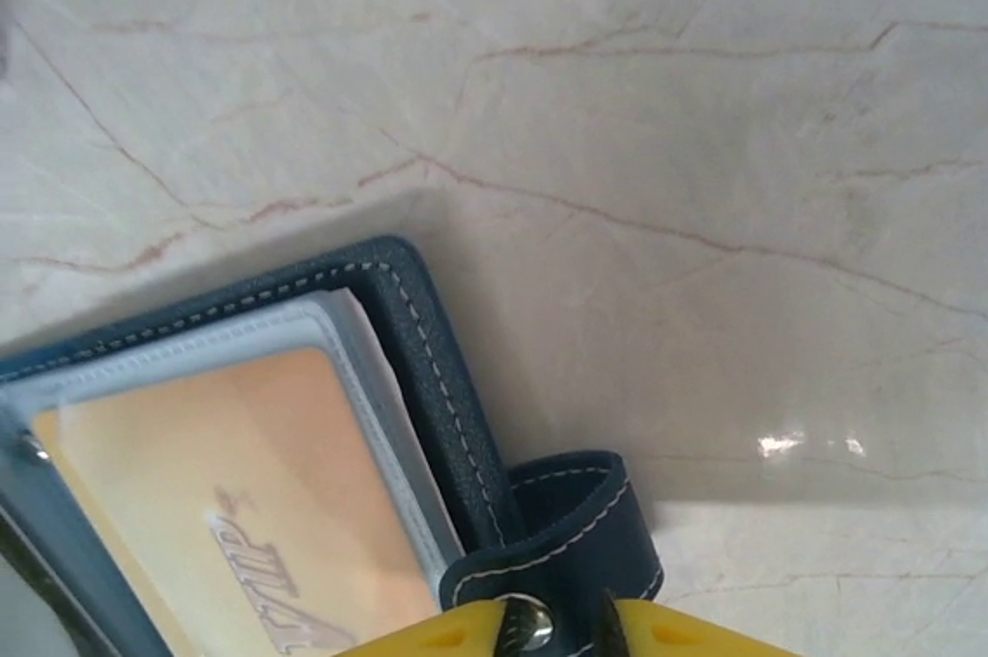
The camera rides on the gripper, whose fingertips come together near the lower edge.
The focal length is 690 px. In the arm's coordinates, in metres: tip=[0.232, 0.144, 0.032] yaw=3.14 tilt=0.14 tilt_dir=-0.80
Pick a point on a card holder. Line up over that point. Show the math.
Card holder: at (550, 530)
Going straight down, the gripper lands at: (560, 628)
Offset right in the picture ≈ -0.002 m
Offset up in the picture ≈ 0.013 m
Picture right, in the arm's axes = (cos(yaw), sin(yaw)) = (cos(3.14), sin(3.14)) = (-1.000, 0.002)
Picture up, in the arm's axes = (-sin(yaw), cos(yaw)) = (-0.002, -1.000)
Move = offset right × picture right + offset up × picture up = -0.002 × (-1.000, 0.002) + 0.013 × (-0.002, -1.000) = (0.002, -0.013) m
Goal = tip + move = (0.232, 0.144) + (0.002, -0.013) = (0.234, 0.131) m
Length of the move = √(0.002² + (-0.013)²) = 0.013 m
Lined up before the move (within 0.02 m)? 0.013 < 0.02, so yes
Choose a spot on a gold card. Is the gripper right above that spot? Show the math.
Gold card: at (230, 487)
Going straight down, the gripper lands at: (560, 628)
Offset right in the picture ≈ -0.052 m
Offset up in the picture ≈ 0.014 m
Picture right, in the arm's axes = (cos(yaw), sin(yaw)) = (cos(3.14), sin(3.14)) = (-1.000, 0.002)
Picture up, in the arm's axes = (-sin(yaw), cos(yaw)) = (-0.002, -1.000)
Move = offset right × picture right + offset up × picture up = -0.052 × (-1.000, 0.002) + 0.014 × (-0.002, -1.000) = (0.052, -0.014) m
Goal = tip + move = (0.232, 0.144) + (0.052, -0.014) = (0.284, 0.130) m
Length of the move = √(0.052² + (-0.014)²) = 0.054 m
Lined up (within 0.02 m)? 0.054 ≥ 0.02, so no
